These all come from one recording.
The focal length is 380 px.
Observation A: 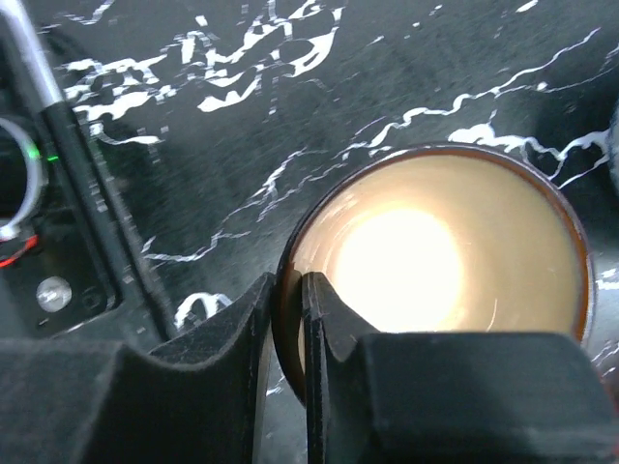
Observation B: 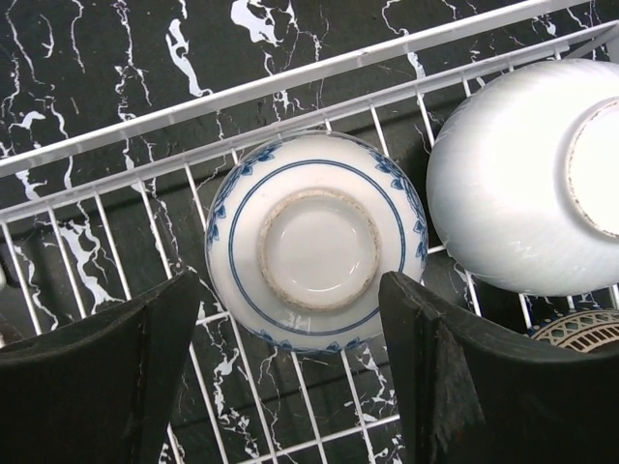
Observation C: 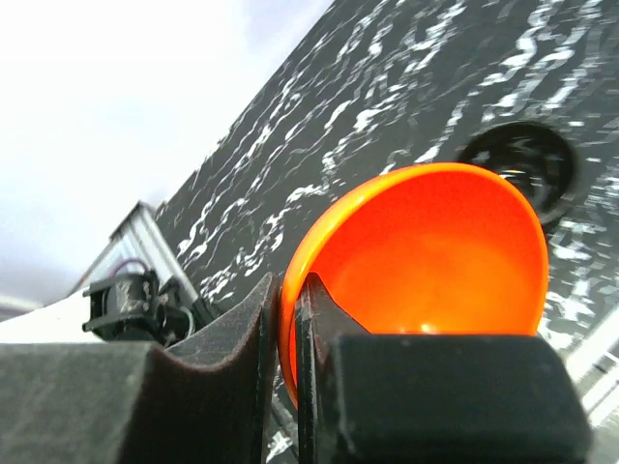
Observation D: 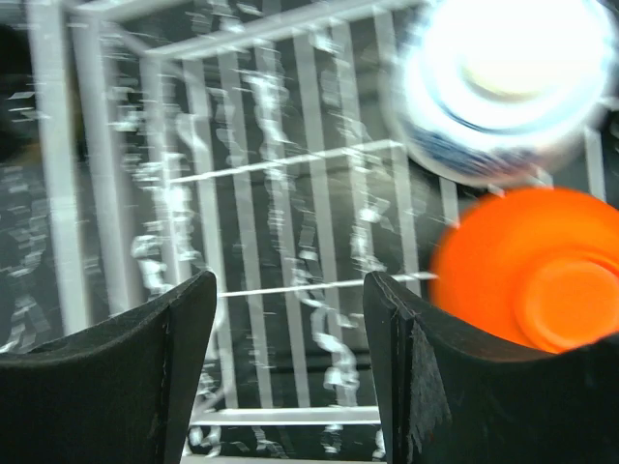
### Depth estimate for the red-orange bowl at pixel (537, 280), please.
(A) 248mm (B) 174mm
(B) 174mm

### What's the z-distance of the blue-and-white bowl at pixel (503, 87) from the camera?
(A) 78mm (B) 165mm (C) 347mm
(B) 165mm

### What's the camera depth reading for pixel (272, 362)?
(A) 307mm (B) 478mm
(A) 307mm

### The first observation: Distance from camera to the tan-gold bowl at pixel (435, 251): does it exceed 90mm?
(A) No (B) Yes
(B) Yes

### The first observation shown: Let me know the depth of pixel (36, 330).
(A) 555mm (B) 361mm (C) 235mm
(C) 235mm

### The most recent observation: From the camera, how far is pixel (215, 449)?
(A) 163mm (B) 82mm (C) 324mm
(C) 324mm

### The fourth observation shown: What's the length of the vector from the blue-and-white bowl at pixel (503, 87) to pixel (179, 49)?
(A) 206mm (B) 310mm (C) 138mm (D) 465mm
(A) 206mm

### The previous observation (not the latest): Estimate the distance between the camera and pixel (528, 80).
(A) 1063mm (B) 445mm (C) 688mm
(B) 445mm

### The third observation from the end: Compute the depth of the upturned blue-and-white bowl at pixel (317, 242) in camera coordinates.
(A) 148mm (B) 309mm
(A) 148mm

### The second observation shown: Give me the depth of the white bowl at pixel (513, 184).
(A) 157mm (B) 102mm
(A) 157mm

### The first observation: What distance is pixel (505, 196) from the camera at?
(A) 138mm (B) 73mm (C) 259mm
(A) 138mm

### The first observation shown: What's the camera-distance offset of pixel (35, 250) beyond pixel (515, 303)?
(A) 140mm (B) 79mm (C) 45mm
(B) 79mm

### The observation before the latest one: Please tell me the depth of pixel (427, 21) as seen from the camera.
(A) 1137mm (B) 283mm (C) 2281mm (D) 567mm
(D) 567mm

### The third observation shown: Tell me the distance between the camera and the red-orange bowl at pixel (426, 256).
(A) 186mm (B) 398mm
(A) 186mm

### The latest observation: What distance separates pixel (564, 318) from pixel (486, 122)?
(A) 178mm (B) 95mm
(B) 95mm

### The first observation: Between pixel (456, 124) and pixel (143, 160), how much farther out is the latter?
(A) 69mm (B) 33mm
(B) 33mm

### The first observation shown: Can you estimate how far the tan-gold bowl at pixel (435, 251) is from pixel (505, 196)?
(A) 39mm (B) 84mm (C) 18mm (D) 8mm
(A) 39mm

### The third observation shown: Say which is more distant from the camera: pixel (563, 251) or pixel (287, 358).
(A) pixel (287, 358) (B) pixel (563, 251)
(B) pixel (563, 251)

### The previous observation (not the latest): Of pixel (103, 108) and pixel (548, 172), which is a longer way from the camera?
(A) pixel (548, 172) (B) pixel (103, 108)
(B) pixel (103, 108)

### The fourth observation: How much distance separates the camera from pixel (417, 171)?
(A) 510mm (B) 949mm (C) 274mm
(C) 274mm

